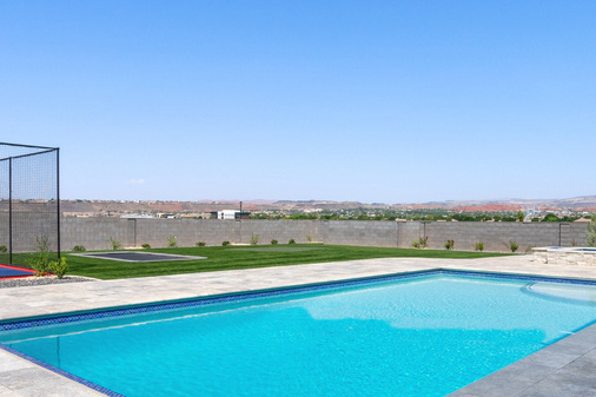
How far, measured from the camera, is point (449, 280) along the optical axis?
11214 millimetres

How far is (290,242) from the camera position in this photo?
21.9m

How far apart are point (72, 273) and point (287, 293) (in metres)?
4.73

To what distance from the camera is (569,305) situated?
8311 millimetres

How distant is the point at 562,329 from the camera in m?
6.71

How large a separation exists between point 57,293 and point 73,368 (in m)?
3.48

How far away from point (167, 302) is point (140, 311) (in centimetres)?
41

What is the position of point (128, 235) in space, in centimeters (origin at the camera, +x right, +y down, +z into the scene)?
(-593, 140, 1873)

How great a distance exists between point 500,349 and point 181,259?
9.77m

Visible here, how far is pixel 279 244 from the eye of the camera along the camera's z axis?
69.6 ft

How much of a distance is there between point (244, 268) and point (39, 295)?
4.76 metres

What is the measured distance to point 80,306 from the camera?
716cm

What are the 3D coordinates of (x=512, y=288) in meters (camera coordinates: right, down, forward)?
(4.33, 1.84, 10.02)

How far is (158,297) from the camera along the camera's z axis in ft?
25.8

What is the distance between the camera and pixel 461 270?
1177cm

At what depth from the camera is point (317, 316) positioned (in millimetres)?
7712

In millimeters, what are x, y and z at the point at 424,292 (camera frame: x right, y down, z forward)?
(2469, 1861, 9743)
